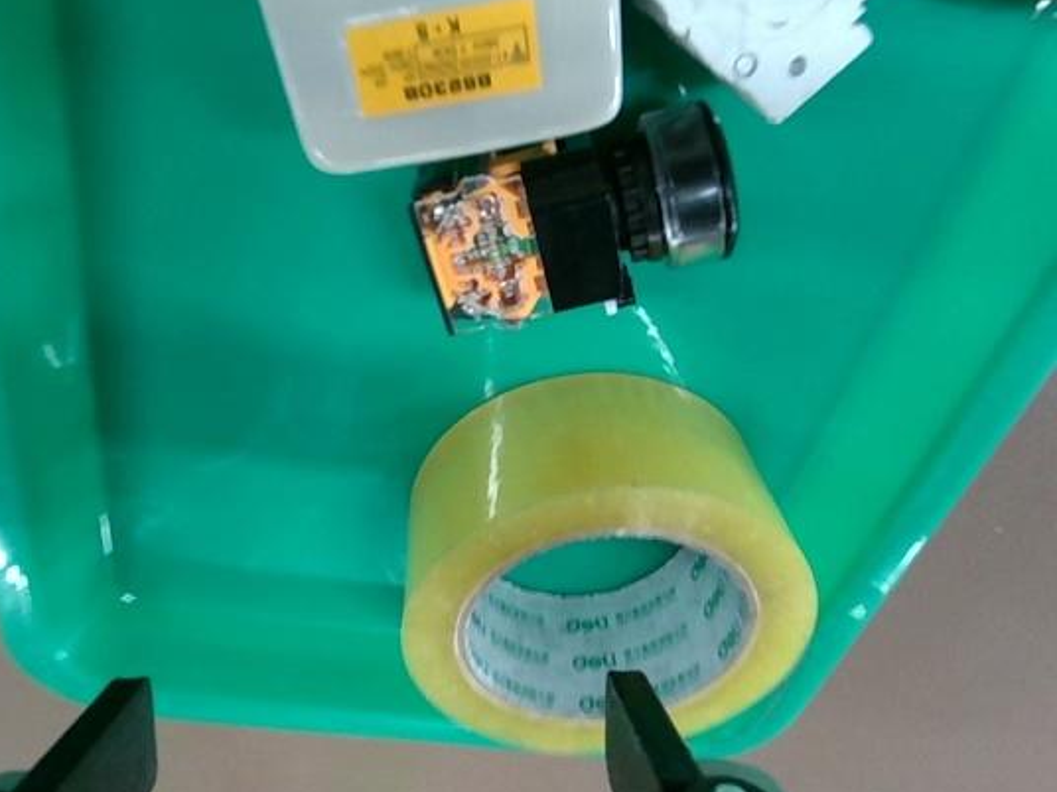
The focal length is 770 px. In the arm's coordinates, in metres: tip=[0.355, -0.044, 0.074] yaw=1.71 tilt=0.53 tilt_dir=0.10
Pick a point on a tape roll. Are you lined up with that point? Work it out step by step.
Tape roll: pixel (604, 456)
Spot straight below the gripper: (401, 451)
Error right in the image: about 0.053 m
Error up in the image: about 0.024 m
Image right, in the arm's axes = (cos(yaw), sin(yaw)) = (cos(1.71), sin(1.71)) = (-0.139, 0.990)
Image up, in the arm's axes = (-sin(yaw), cos(yaw)) = (-0.990, -0.139)
Move = error right * image right + error up * image up = 0.053 * (-0.139, 0.990) + 0.024 * (-0.990, -0.139) = (-0.031, 0.049) m
Target = tip + move = (0.355, -0.044) + (-0.031, 0.049) = (0.324, 0.005) m
Distance to move = sqrt((-0.031)^2 + 0.049^2) = 0.058 m
Lined up (within 0.02 m)? 0.058 >= 0.02, so no
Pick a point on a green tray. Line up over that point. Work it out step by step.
Green tray: pixel (204, 377)
Spot straight below the gripper: (401, 451)
Error right in the image: about -0.055 m
Error up in the image: about 0.029 m
Image right, in the arm's axes = (cos(yaw), sin(yaw)) = (cos(1.71), sin(1.71)) = (-0.139, 0.990)
Image up, in the arm's axes = (-sin(yaw), cos(yaw)) = (-0.990, -0.139)
Move = error right * image right + error up * image up = -0.055 * (-0.139, 0.990) + 0.029 * (-0.990, -0.139) = (-0.021, -0.058) m
Target = tip + move = (0.355, -0.044) + (-0.021, -0.058) = (0.334, -0.102) m
Distance to move = sqrt((-0.021)^2 + (-0.058)^2) = 0.062 m
Lined up before moving (within 0.02 m)? 0.062 >= 0.02, so no
